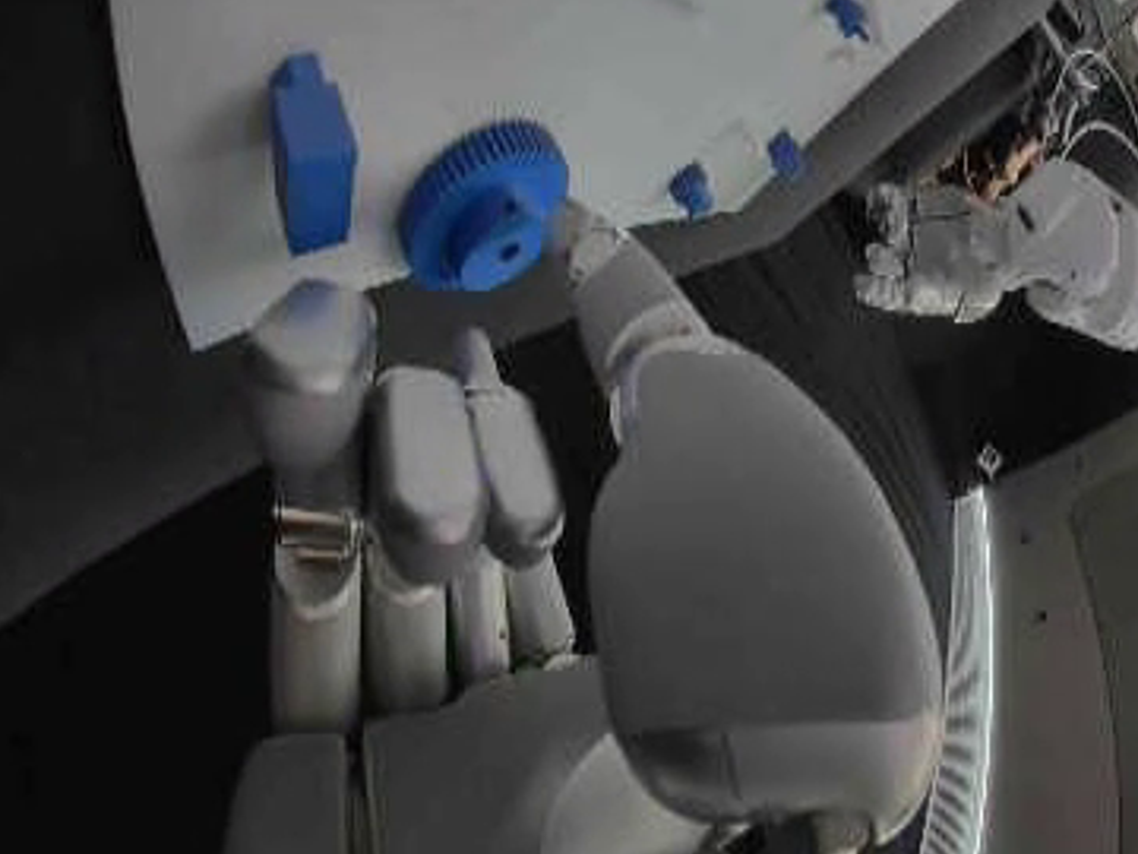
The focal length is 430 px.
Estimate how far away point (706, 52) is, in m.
0.137
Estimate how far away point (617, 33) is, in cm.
11.0
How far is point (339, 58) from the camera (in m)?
0.070
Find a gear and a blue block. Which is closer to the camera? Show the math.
Gear: pixel (488, 200), depth ≈ 12.8 cm
Blue block: pixel (308, 150), depth ≈ 5.8 cm
Comparison: 5.8 < 12.8
Closer to the camera: blue block
